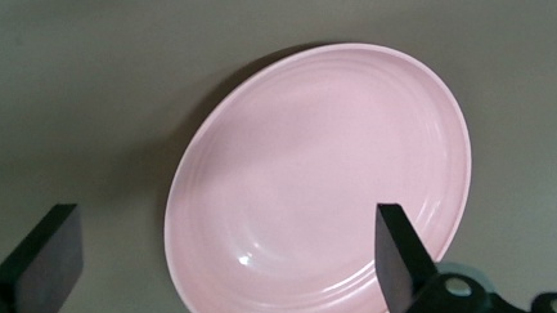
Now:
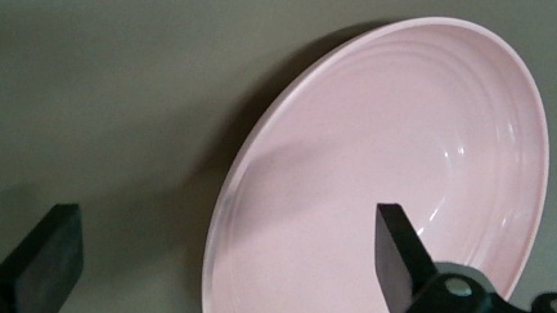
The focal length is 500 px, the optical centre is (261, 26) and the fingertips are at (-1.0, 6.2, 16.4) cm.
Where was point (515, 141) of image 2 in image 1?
[441, 137]
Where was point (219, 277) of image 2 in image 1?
[180, 216]
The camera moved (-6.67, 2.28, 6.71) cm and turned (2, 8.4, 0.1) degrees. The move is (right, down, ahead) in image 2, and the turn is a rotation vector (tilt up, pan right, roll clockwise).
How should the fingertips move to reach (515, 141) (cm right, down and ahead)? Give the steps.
Same point in image 1: (441, 137)
Lens distortion: small
Corrected for the turn = (441, 137) rotated by (-2, -8.4, -0.1) degrees = (363, 150)
Shift in x = 363 − 515 = -152 px
Pixels from centre = 363 − 261 = 102 px
Depth = (focal length × move right − pixels from centre × move ahead) / shift = (500 × (-6.67) − 102 × 6.71) / (-152) = (-3335 − 684.42) / (-152) = -4019.42 / (-152) = 26.4 cm
Right of the camera = (x − centre x) × depth / focal length = (515 − 261) × 26.4 / 500 = 13.4 cm
Down from the camera = (y − centre y) × depth / focal length = (141 − 26) × 26.4 / 500 = 6.1 cm
Offset = (right, down, depth) − fingertips = (13.4, 6.1, 26.4) − (-1.0, 6.2, 16.4) = (14.4, -0.1, 10.0) cm
Between the fingers? no
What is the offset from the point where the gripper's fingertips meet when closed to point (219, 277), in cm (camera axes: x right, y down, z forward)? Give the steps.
Same point in image 1: (180, 216)
Lens distortion: small
Corrected for the turn = (180, 216) rotated by (-2, -8.4, -0.1) degrees = (101, 244)
Shift in x = 101 − 219 = -118 px
Pixels from centre = 101 − 261 = -160 px
Depth = (focal length × move right − pixels from centre × move ahead) / shift = (500 × (-6.67) − (-160) × 6.71) / (-118) = (-3335 − (-1073.6)) / (-118) = -2261.4 / (-118) = 19.2 cm
Right of the camera = (x − centre x) × depth / focal length = (219 − 261) × 19.2 / 500 = -1.6 cm
Down from the camera = (y − centre y) × depth / focal length = (277 − 26) × 19.2 / 500 = 9.6 cm
Offset = (right, down, depth) − fingertips = (-1.6, 9.6, 19.2) − (-1.0, 6.2, 16.4) = (-0.6, 3.4, 2.8) cm
Between the fingers? no
